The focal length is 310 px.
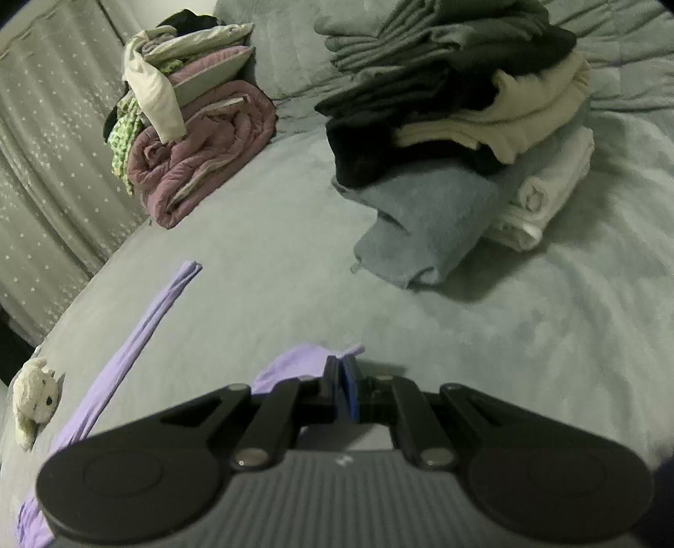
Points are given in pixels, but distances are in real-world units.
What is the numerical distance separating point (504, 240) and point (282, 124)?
0.889 m

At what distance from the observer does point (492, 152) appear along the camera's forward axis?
15.7cm

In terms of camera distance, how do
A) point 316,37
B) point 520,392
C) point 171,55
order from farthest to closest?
point 171,55, point 316,37, point 520,392

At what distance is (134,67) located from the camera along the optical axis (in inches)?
26.43

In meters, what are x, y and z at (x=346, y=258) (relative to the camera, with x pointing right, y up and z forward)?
(0.010, 0.015, 0.303)

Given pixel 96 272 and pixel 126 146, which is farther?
pixel 96 272

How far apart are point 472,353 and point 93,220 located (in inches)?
102.81

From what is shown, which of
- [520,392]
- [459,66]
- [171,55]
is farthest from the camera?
[171,55]

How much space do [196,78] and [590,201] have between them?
100.6cm

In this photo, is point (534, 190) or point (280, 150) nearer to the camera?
point (534, 190)

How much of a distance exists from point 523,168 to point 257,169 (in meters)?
0.697

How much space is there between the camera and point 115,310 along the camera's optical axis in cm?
59.1

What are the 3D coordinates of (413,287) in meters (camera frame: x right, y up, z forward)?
(0.059, -0.010, 0.236)

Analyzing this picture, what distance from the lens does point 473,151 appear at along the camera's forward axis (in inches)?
6.66

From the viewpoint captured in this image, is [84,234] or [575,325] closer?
[575,325]

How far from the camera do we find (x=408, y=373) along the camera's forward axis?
18.4 centimetres

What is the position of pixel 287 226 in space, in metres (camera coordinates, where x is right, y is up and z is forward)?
(-0.067, 0.065, 0.419)

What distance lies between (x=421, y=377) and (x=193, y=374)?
0.230m

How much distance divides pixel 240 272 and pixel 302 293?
0.134 meters

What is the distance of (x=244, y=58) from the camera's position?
82.3cm

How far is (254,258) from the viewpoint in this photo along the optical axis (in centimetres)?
40.2

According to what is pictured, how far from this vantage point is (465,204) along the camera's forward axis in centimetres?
17.7

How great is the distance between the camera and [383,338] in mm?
214
